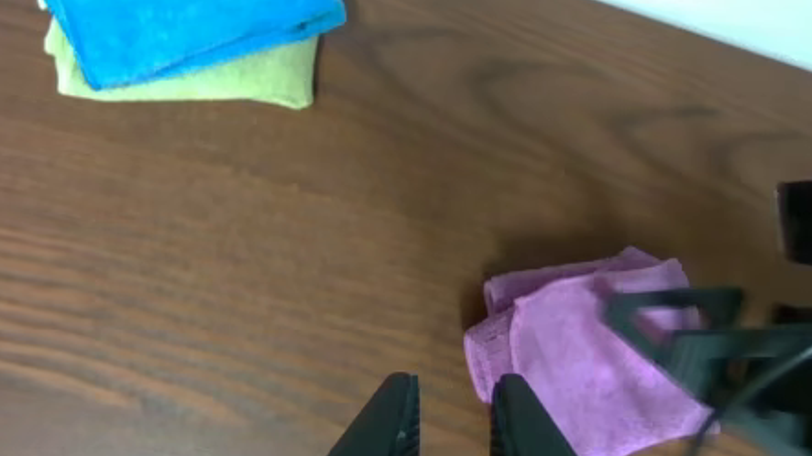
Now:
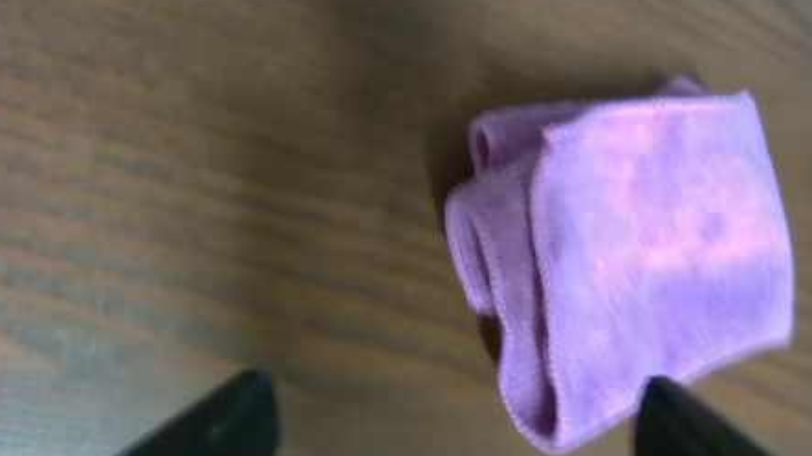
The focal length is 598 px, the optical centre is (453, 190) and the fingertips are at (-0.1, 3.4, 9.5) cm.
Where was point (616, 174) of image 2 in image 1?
[572, 318]
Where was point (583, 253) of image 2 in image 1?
[548, 368]
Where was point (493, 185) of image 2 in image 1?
[489, 326]
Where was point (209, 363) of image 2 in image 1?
[327, 426]
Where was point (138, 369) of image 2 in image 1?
[289, 427]
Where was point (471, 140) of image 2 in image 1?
[485, 293]
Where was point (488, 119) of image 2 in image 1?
[494, 282]
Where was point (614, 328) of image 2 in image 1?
[572, 417]
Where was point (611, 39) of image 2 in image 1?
[589, 215]
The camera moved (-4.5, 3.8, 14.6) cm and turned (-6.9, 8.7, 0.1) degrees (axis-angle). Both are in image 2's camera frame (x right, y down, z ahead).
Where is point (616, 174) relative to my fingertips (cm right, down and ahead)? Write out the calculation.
In image 1: (572, 318)
Lens distortion: small
Corrected for the turn = (572, 318) rotated by (6.9, -8.7, -0.1) degrees = (478, 242)
Disparity in x = 478 - 616 = -138 px
Pixels from centre = 478 - 453 = 25 px
Depth = (focal length · move right - pixels from centre · move ahead) / disparity = (598 · (-4.5) - 25 · 14.6) / (-138) = (-2691 - 365) / (-138) = -3056 / (-138) = 22.1 cm
Right of the camera = (x - centre x) · depth / focal length = (616 - 453) · 22.1 / 598 = 6.0 cm
Down from the camera = (y - centre y) · depth / focal length = (174 - 190) · 22.1 / 598 = -0.6 cm
From the fingertips = (right, down, depth) - fingertips = (6.0, -0.6, 22.1) - (-0.1, 3.4, 9.5) = (6.1, -4.0, 12.6) cm
Between the fingers? no
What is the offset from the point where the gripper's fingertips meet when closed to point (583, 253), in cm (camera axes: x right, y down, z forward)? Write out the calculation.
In image 1: (548, 368)
Lens distortion: small
Corrected for the turn = (548, 368) rotated by (6.9, -8.7, -0.1) degrees = (455, 290)
Disparity in x = 455 - 583 = -128 px
Pixels from centre = 455 - 453 = 2 px
Depth = (focal length · move right - pixels from centre · move ahead) / disparity = (598 · (-4.5) - 2 · 14.6) / (-128) = (-2691 - 29.2) / (-128) = -2720.2 / (-128) = 21.3 cm
Right of the camera = (x - centre x) · depth / focal length = (583 - 453) · 21.3 / 598 = 4.6 cm
Down from the camera = (y - centre y) · depth / focal length = (253 - 190) · 21.3 / 598 = 2.2 cm
From the fingertips = (right, down, depth) - fingertips = (4.6, 2.2, 21.3) - (-0.1, 3.4, 9.5) = (4.7, -1.2, 11.8) cm
Between the fingers? no
